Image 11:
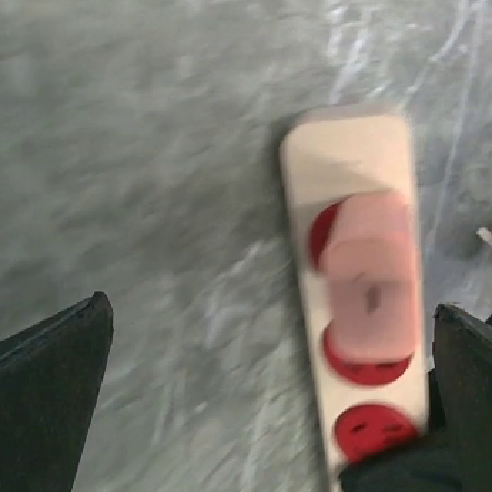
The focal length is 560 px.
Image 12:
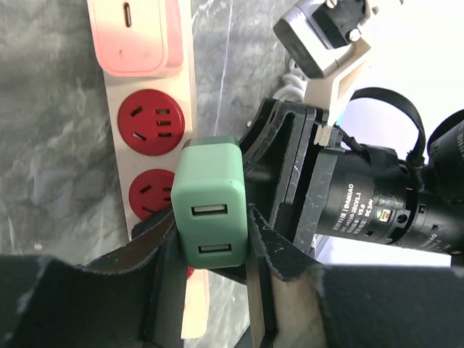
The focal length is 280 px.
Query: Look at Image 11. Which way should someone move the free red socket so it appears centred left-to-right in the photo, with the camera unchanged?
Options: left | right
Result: left
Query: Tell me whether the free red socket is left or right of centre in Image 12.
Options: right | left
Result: left
